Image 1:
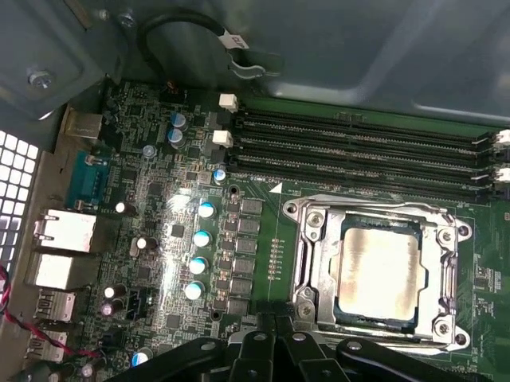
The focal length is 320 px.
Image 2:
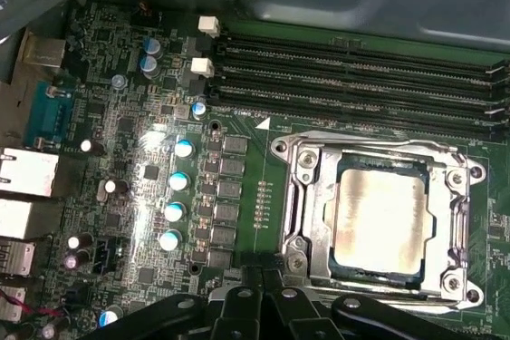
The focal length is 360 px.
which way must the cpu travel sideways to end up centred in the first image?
left

